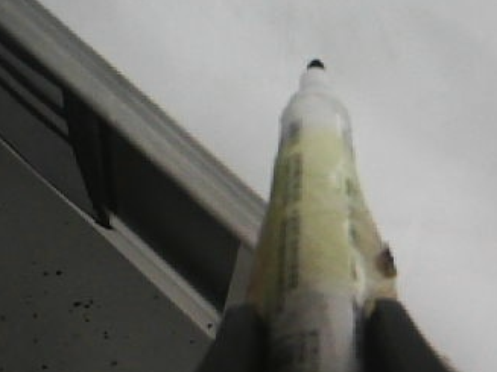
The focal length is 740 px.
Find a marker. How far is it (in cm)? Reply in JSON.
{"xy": [322, 263], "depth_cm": 11.6}
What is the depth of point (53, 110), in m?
0.506
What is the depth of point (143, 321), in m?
1.067
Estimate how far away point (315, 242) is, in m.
0.120
